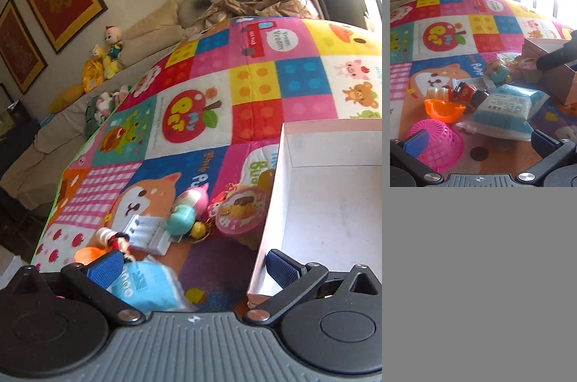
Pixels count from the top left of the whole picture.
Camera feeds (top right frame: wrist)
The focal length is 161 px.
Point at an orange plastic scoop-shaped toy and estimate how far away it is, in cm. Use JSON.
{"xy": [444, 111], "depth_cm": 22.9}
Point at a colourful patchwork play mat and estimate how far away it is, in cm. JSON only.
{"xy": [444, 35], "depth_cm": 49.1}
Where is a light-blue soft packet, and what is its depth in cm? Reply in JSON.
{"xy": [506, 113], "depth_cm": 18.4}
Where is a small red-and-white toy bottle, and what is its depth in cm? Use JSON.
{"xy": [444, 92], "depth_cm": 24.7}
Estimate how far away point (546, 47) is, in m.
0.417
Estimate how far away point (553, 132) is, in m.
0.210
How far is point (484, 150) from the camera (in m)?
0.190
